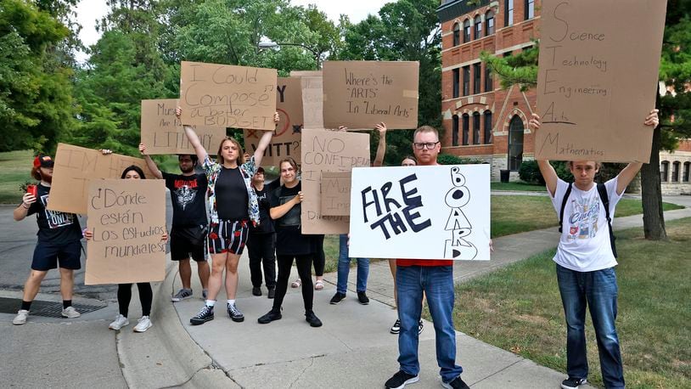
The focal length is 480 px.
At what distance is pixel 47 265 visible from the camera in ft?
17.0

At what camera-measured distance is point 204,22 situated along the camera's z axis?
104 feet

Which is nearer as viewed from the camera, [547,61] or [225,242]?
[547,61]

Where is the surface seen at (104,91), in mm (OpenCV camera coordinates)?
(-12332, -5285, 24656)

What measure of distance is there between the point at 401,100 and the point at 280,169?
1429 mm

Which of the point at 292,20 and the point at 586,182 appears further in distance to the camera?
the point at 292,20

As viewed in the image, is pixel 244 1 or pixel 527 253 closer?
pixel 527 253

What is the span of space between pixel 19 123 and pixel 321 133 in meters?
17.8

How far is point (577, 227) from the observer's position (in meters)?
3.38

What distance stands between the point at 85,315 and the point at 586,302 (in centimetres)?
529

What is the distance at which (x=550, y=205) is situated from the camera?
17.6m

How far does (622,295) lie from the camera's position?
6129 millimetres

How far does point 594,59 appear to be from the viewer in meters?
3.41

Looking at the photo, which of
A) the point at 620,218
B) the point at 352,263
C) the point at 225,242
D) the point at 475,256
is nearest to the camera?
the point at 475,256

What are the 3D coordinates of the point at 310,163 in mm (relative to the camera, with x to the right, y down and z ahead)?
(-324, -285, 4430)

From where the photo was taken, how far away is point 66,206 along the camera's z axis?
16.6 ft

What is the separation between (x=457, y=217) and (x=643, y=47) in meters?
1.73

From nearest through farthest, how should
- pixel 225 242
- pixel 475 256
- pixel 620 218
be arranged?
1. pixel 475 256
2. pixel 225 242
3. pixel 620 218

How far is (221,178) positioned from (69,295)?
7.77 ft

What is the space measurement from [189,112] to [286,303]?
247 cm

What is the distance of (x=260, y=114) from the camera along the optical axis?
16.3 ft

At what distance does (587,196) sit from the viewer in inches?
133

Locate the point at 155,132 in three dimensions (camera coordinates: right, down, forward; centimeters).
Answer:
(-225, -74, 570)
